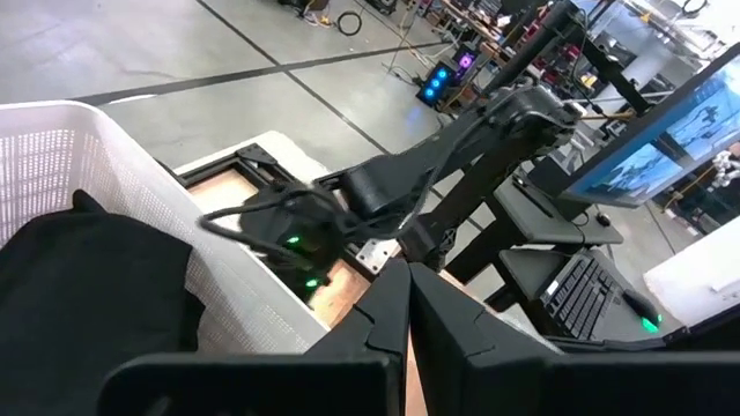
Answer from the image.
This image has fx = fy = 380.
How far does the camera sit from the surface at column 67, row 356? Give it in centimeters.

Roughly 28.8 cm

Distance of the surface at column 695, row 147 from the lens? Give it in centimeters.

Roughly 89.9 cm

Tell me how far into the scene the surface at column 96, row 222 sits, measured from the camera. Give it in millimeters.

Roughly 351 mm

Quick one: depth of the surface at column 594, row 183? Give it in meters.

Roughly 0.834 m

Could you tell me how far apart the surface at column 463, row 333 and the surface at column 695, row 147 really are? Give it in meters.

Roughly 1.147 m

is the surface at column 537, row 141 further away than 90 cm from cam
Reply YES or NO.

NO

